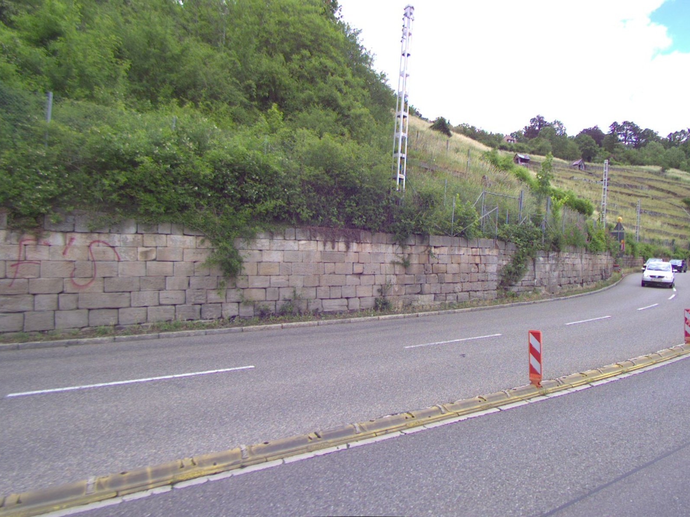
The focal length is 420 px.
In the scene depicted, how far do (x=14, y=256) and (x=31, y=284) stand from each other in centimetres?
56

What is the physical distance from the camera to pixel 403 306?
12.3 metres

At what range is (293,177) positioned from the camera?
425 inches

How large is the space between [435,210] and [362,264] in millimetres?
3034

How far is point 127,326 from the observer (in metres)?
8.73

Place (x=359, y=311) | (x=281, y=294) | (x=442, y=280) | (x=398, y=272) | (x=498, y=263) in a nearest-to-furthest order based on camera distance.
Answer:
(x=281, y=294), (x=359, y=311), (x=398, y=272), (x=442, y=280), (x=498, y=263)

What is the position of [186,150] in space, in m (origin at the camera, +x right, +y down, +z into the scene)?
(-3.56, -2.35, 9.75)

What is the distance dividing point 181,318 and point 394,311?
561 cm

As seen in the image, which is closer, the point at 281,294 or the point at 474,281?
the point at 281,294

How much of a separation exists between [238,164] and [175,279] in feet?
9.45

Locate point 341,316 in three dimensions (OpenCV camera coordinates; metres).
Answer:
(-0.07, 1.43, 10.96)

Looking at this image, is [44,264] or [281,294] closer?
[44,264]

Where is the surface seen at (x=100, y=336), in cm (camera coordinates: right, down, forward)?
(-467, 144, 832)

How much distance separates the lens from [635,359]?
641cm

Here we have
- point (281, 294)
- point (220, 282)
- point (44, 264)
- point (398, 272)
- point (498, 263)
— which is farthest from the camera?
point (498, 263)

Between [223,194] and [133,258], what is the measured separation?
265cm

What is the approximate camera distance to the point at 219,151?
9.55 metres

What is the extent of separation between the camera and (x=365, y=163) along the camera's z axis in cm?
1189

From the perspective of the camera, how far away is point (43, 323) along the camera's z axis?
8243 millimetres

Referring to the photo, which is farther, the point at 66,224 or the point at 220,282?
the point at 220,282

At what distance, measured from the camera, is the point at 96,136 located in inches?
351

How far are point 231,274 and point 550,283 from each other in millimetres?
14530

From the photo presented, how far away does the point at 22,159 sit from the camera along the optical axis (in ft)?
26.9
